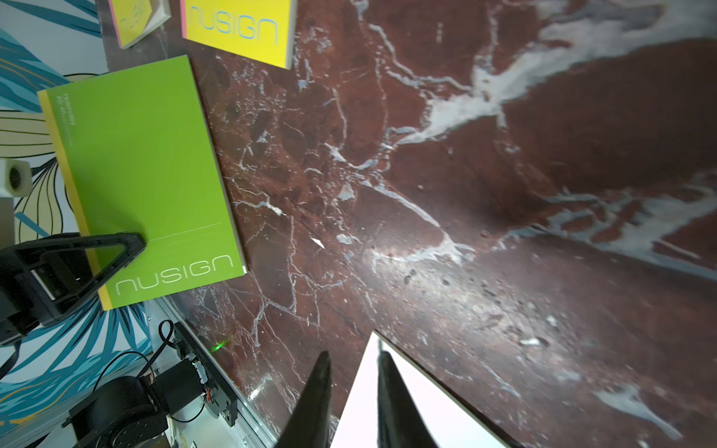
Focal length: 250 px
in gripper-cam coordinates, is the green notebook @ column 147, row 162 an up move or a down move? up
how much left or right till im lined up with the green notebook @ column 147, row 162
(in centimeters) left: 20.8 cm
How far does the hand have to reach forward to get level with the green notebook @ column 147, row 162 in centimeters? ~18.6 cm
